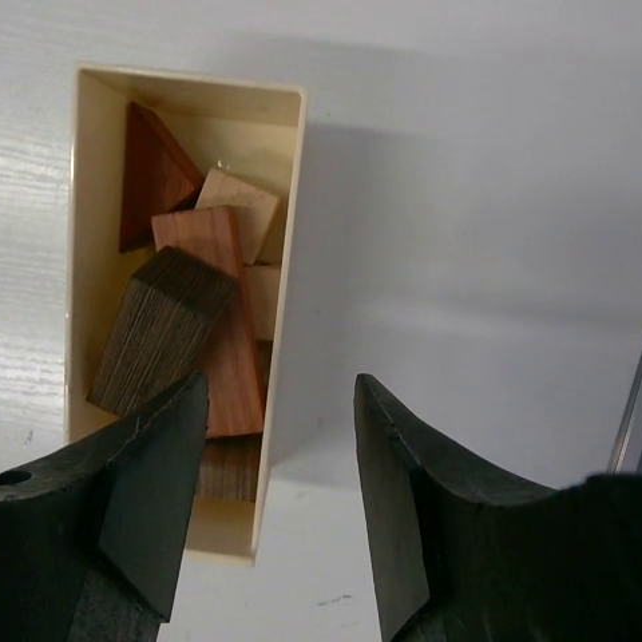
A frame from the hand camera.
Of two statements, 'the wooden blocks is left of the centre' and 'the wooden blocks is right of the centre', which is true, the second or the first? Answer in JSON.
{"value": "the first"}
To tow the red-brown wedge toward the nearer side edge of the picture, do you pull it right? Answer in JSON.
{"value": "no"}
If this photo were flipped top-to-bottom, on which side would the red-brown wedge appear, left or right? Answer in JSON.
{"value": "left"}
